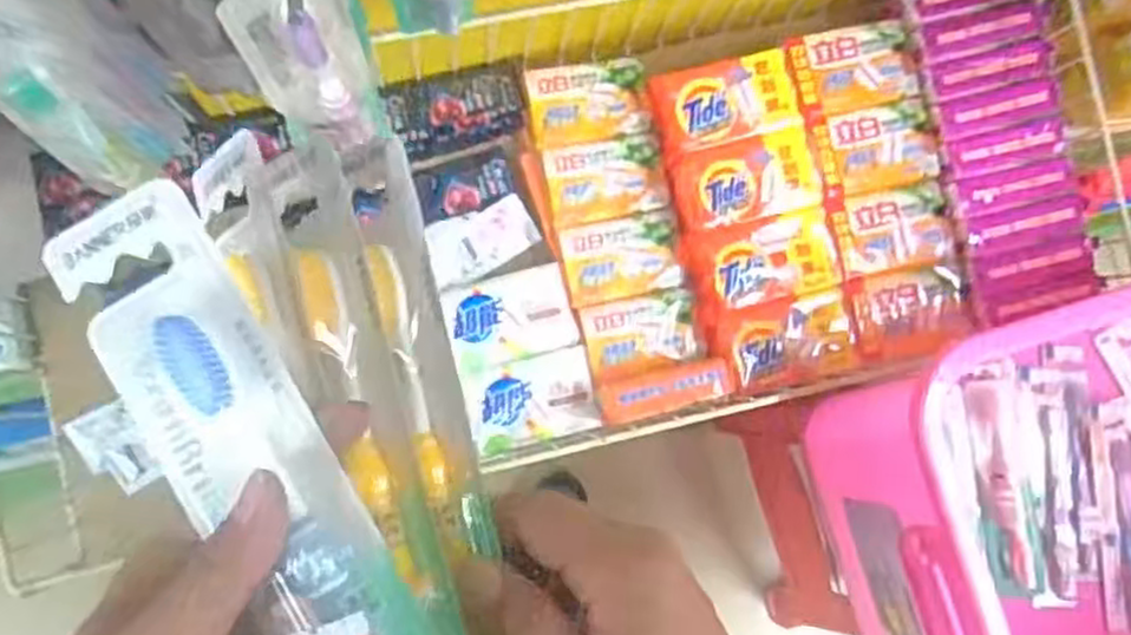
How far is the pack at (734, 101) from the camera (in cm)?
71.6
